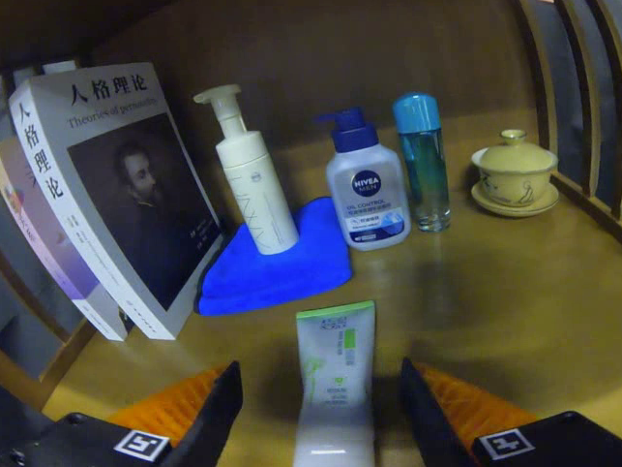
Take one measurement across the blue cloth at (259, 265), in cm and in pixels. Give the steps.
True size: about 12.9 cm
Edge pixels: (202, 286), (341, 237)
Size in the image = sqrt((341 - 202)^2 + (286 - 237)^2) = 147 px
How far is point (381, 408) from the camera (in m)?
0.148
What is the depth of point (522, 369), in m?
0.139
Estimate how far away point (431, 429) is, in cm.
8.8
